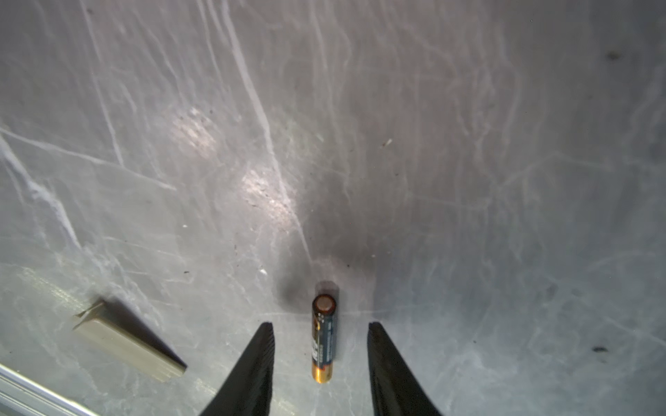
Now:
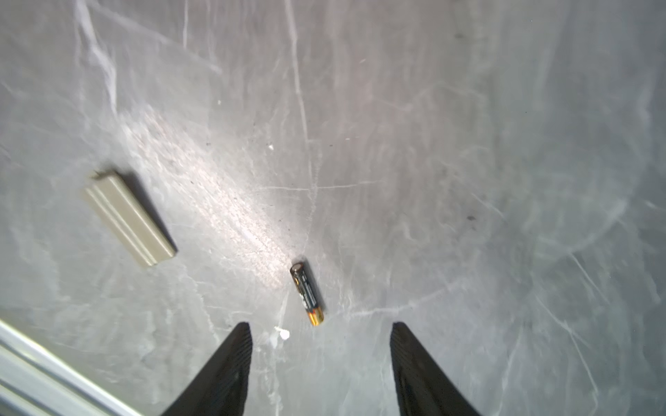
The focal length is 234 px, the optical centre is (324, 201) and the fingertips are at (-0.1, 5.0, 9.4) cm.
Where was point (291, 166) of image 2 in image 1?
[295, 291]
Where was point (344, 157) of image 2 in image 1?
[371, 278]
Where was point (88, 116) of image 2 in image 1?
[57, 252]
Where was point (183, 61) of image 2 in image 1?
[127, 183]
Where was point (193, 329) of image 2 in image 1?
out of view
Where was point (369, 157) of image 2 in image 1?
[411, 277]
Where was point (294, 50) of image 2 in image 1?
[269, 144]
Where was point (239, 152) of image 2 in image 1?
[225, 278]
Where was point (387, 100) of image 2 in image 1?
[439, 197]
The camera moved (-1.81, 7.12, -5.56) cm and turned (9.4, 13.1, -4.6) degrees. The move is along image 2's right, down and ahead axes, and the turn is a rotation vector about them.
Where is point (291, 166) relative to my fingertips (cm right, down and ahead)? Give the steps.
Match in image 1: (295, 291)
Lens distortion: small
With the camera's turn undone = (295, 291) rotated by (-9.4, -13.1, 4.6) degrees = (223, 341)
Shift in y = 341 - 166 = 175 px
Pixels from centre = 341 - 201 = 140 px
Depth = (focal length · move down - pixels from centre · move ahead) / shift = (234 · 7.12 - 140 · (-5.56)) / 175 = (1666.08 - (-778.4)) / 175 = 2444.48 / 175 = 14.0 cm
Right of the camera = (x - centre x) · depth / focal length = (291 - 324) · 14.0 / 234 = -2.0 cm
Down from the camera = (y - centre y) · depth / focal length = (166 - 201) · 14.0 / 234 = -2.1 cm
Offset = (right, down, depth) - fingertips = (-2.0, -2.1, 14.0) - (-0.1, 5.0, 9.4) = (-1.9, -7.1, 4.6) cm
Between the fingers? no
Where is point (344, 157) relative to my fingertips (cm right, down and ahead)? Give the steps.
Match in image 1: (371, 278)
Lens distortion: small
With the camera's turn undone = (371, 278) rotated by (-9.4, -13.1, 4.6) degrees = (310, 323)
Shift in y = 323 - 157 = 166 px
Pixels from centre = 323 - 201 = 122 px
Depth = (focal length · move down - pixels from centre · move ahead) / shift = (234 · 7.12 - 122 · (-5.56)) / 166 = (1666.08 - (-678.32)) / 166 = 2344.4 / 166 = 14.1 cm
Right of the camera ≈ 1.2 cm
Down from the camera ≈ -2.5 cm
Offset = (right, down, depth) - fingertips = (1.2, -2.5, 14.1) - (-0.1, 5.0, 9.4) = (1.3, -7.5, 4.7) cm
Between the fingers? no
